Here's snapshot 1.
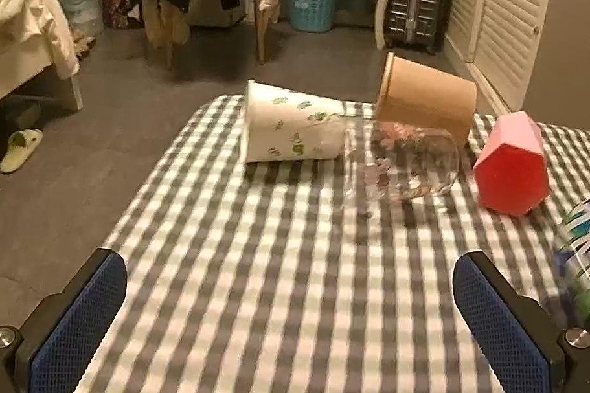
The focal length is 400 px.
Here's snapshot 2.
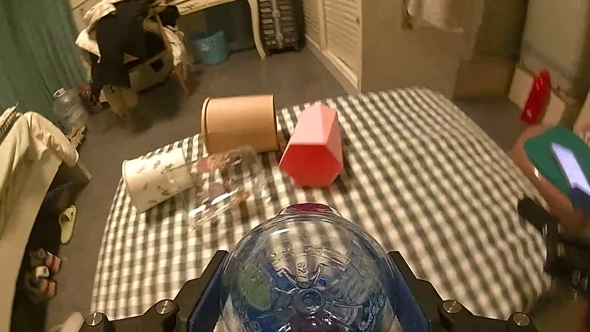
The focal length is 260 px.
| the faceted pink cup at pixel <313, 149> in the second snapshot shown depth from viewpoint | 10 inches |
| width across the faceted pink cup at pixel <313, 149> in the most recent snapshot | 2 inches |
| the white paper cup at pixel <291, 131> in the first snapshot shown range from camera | 12 inches |
